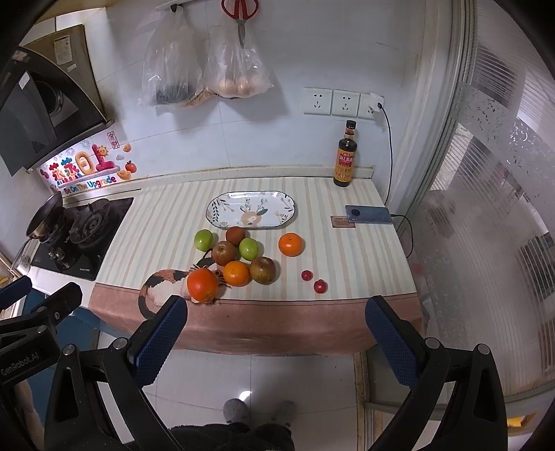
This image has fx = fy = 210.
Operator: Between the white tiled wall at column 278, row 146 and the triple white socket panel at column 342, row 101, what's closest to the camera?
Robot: the triple white socket panel
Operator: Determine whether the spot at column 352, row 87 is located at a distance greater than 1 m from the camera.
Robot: no
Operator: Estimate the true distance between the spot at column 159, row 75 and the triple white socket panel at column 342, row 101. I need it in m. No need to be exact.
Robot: 0.53 m
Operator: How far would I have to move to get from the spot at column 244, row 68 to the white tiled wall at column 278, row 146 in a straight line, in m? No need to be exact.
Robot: 0.32 m
